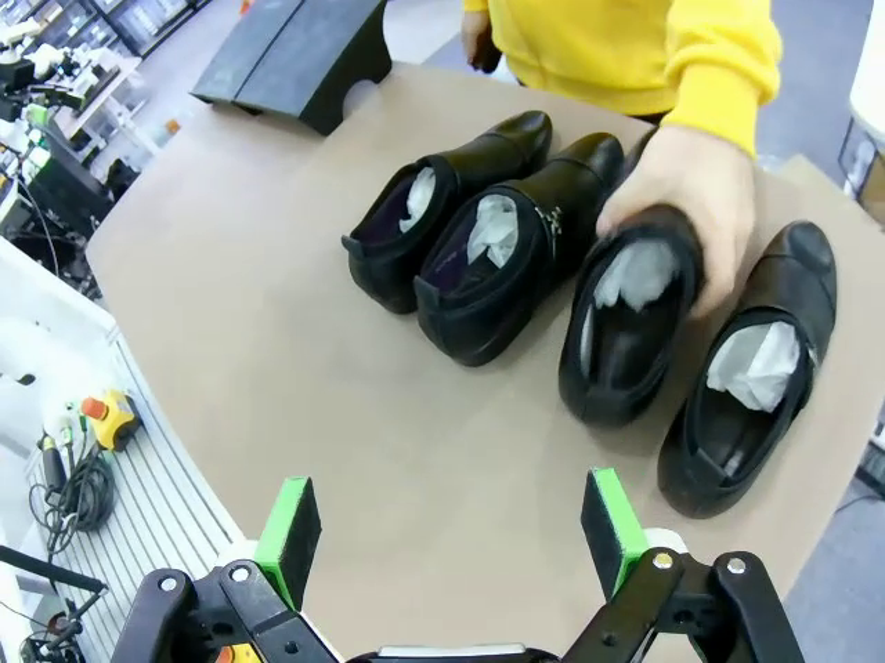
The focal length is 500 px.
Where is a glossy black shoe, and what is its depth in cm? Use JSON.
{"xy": [468, 293], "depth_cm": 36.6}
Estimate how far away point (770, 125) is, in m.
1.368
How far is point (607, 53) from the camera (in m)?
0.601
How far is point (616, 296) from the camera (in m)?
0.293
